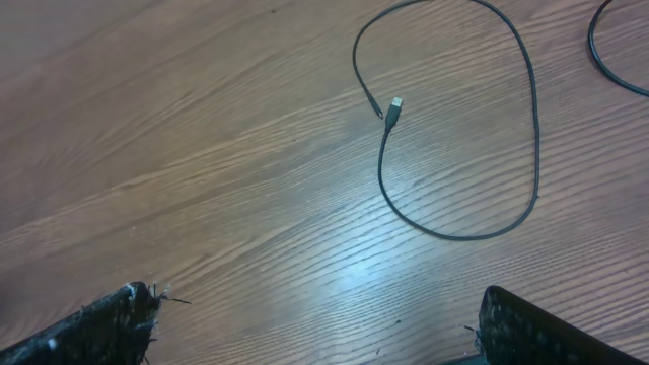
Q1. distance camera the tabletop at (325, 279)
Report lengths in cm. Answer in JSON.
A1. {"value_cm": 41.1}

Q2. The tabletop at (325, 279) is how far from point (320, 147) in cm? Answer in JSON.
A2. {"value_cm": 17.8}

Q3. For this image, determine the depth of point (520, 260). Report lengths in cm. Answer in JSON.
A3. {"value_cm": 36.0}

